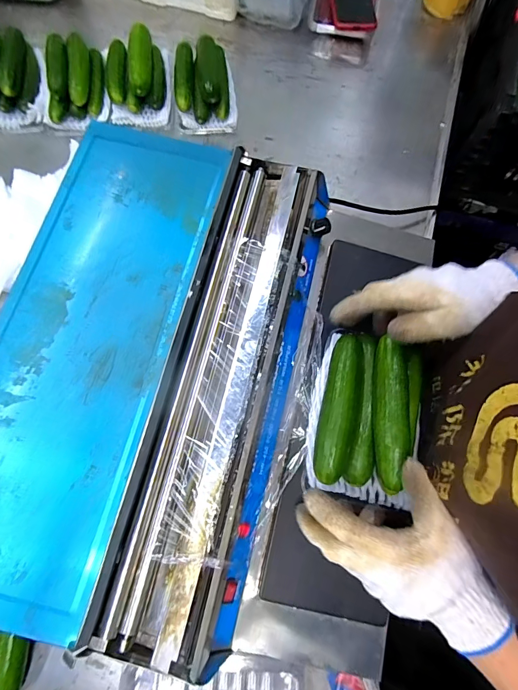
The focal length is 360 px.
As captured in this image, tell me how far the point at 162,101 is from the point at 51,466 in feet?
1.96

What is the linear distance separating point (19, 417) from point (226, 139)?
21.44 inches

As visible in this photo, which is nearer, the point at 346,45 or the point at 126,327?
the point at 126,327

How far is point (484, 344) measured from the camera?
30.4 cm

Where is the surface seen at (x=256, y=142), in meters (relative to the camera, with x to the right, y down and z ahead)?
(-0.004, -0.349, 0.629)

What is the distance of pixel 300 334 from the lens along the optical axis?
0.39 m

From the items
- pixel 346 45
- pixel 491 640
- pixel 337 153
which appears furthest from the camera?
pixel 346 45

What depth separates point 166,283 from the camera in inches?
14.43

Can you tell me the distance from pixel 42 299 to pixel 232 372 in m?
0.20

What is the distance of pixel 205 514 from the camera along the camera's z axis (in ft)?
0.99

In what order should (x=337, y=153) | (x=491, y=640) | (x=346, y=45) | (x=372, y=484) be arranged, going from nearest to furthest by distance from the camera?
(x=491, y=640) → (x=372, y=484) → (x=337, y=153) → (x=346, y=45)

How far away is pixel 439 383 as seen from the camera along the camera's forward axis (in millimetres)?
377

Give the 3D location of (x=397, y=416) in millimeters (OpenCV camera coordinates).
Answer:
(123, 63, 323)

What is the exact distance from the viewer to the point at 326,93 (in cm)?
66.9

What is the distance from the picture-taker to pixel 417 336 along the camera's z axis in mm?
318

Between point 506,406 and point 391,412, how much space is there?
0.308 feet

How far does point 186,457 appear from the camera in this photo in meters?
0.32

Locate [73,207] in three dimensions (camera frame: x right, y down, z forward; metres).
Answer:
(-0.195, -0.145, 0.385)

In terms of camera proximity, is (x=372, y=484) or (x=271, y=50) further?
(x=271, y=50)

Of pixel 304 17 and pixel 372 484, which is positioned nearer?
pixel 372 484

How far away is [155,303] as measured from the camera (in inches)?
14.16

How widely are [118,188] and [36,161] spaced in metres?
0.36

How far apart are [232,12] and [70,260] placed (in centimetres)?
66.8
